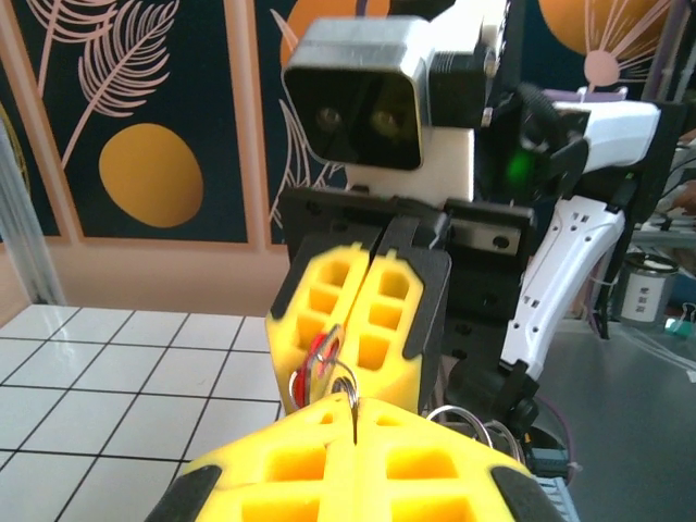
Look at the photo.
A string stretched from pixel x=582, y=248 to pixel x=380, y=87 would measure 15.3 inches.
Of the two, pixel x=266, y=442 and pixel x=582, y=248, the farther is pixel x=582, y=248.
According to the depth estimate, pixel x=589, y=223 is 17.2 inches from the camera.
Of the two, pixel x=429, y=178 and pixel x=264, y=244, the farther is pixel x=264, y=244.
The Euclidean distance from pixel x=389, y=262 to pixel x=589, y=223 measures 14.8 inches.
